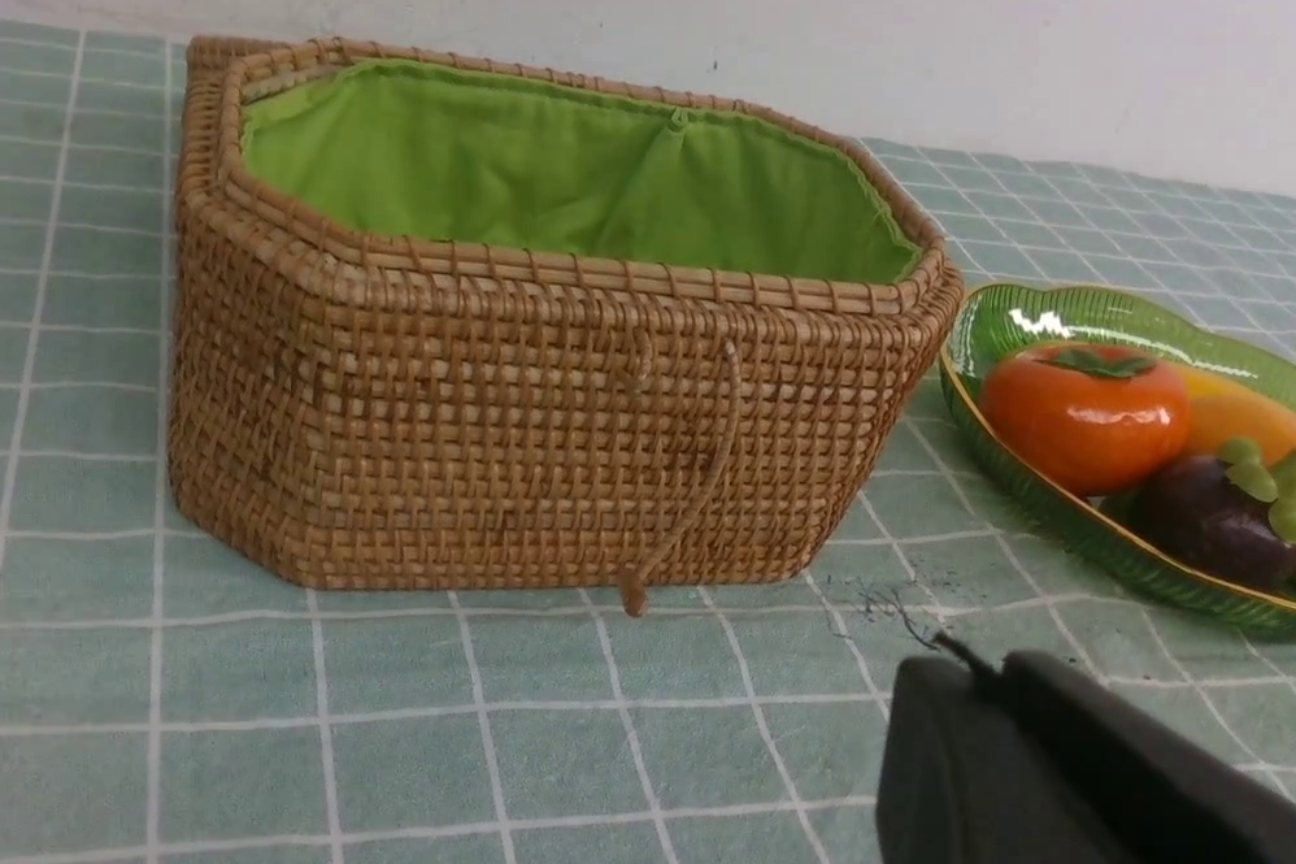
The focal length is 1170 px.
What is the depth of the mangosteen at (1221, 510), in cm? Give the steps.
True size ≈ 5.9 cm
Edge pixels: (1203, 572), (1244, 437)
Apparent size = √((1244 - 1203)² + (572 - 437)²) = 141 px
Depth = focal length · true size / apparent size = 1170 · 5.9 / 141 = 49.0 cm
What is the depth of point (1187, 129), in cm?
92.1
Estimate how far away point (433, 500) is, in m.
0.368
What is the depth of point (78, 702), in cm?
34.1
